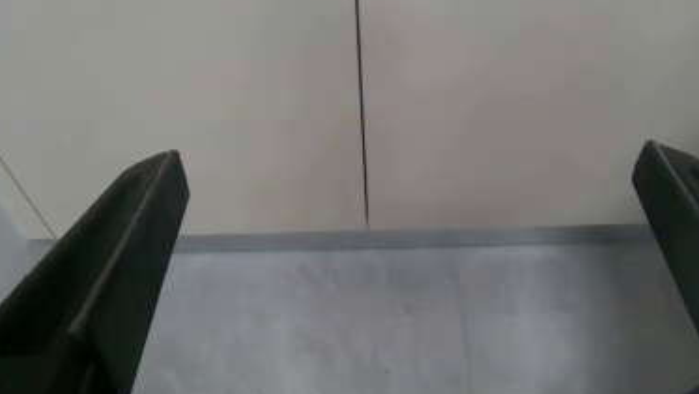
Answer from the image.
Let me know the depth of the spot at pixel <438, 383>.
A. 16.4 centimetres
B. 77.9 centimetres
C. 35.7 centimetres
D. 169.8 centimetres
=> B
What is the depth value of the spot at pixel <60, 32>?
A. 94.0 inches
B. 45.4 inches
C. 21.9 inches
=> C
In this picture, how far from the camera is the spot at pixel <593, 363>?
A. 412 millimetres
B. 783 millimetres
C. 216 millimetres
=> B
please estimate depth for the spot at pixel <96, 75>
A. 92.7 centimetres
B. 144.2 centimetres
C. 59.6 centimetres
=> C
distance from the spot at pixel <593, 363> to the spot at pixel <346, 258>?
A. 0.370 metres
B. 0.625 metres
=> A
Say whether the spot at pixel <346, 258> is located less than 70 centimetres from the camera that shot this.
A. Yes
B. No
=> B
